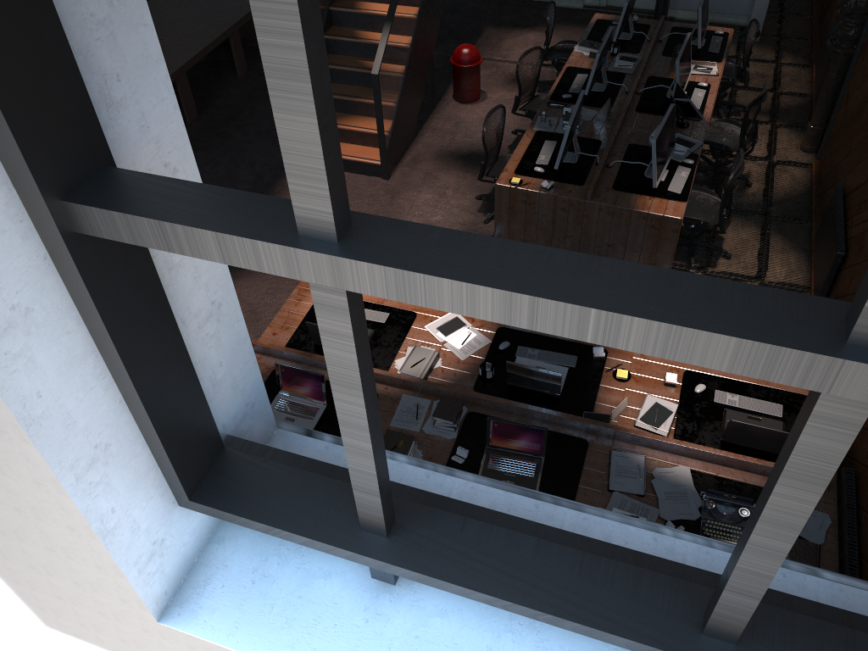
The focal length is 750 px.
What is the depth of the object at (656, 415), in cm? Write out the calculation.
Opposite edges: (640, 409), (673, 420)
Actual size ≈ 23.6 cm
Size in the image = √((673 − 640)² + (420 − 409)²) = 35 px
Depth = focal length × actual size ÷ size in the image = 750 × 23.6 ÷ 35 = 505.7 cm
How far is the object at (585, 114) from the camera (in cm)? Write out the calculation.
Opposite edges: (569, 108), (597, 113)
Actual size ≈ 30.0 cm
Size in the image = √((597 − 569)² + (113 − 108)²) = 28 px
Depth = focal length × actual size ÷ size in the image = 750 × 30.0 ÷ 28 = 803.6 cm
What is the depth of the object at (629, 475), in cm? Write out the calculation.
Opposite edges: (626, 452), (626, 493)
Actual size ≈ 25.9 cm
Size in the image = 493 − 452 = 41 px
Depth = focal length × actual size ÷ size in the image = 750 × 25.9 ÷ 41 = 473.8 cm
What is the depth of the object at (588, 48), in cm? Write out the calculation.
Opposite edges: (578, 43), (597, 52)
Actual size ≈ 25.8 cm
Size in the image = √((597 − 578)² + (52 − 43)²) = 21 px
Depth = focal length × actual size ÷ size in the image = 750 × 25.8 ÷ 21 = 921.4 cm
